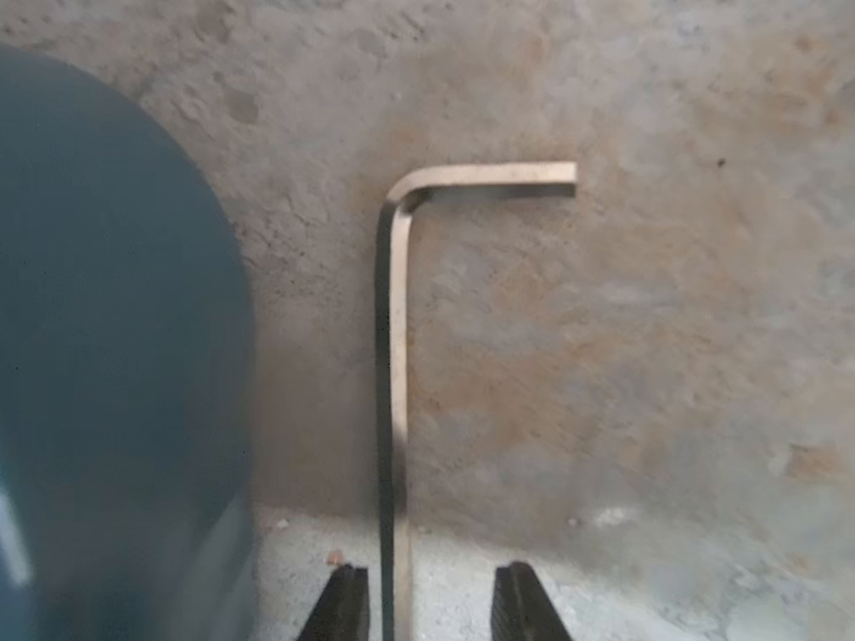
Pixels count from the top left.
Question: Is the closest approach of the TCP's axis to the bare steel L-shaped hex key at 392,383 within 1 centimetre? Return a boolean.
Answer: false

Question: What distance along the pointing axis separates the jaws from the bare steel L-shaped hex key at 392,383, in cm?
Answer: 2.0

